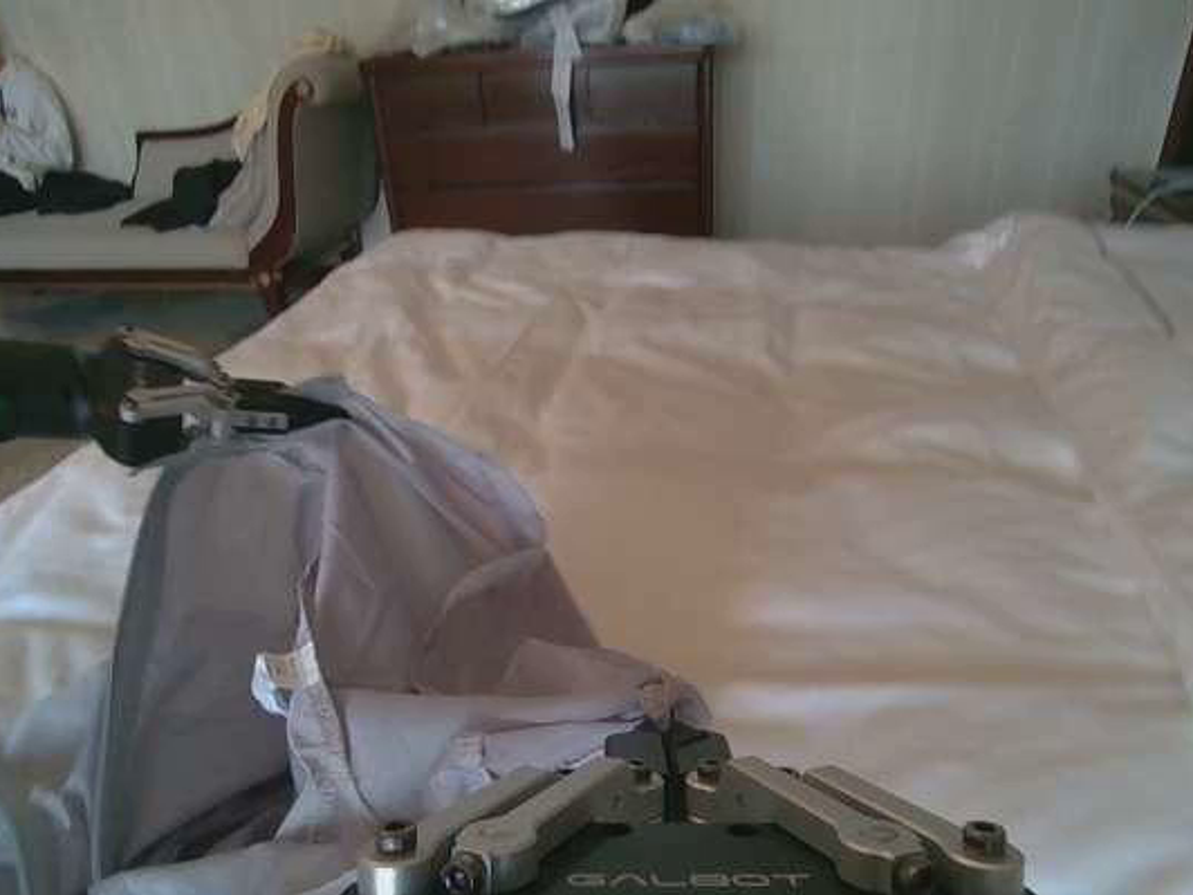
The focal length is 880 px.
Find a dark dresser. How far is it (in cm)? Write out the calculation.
Position in the image: (469, 135)
Edge pixels: (377, 141), (711, 141)
Span in pixels = 711 - 377 = 334 px
Physical span ≈ 115.2 cm
Depth = focal length · physical span / span in pixels = 880 · 115.2 / 334 = 303.5 cm
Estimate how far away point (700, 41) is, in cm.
271.7
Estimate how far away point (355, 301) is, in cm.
137.4
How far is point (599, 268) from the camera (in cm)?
148.9
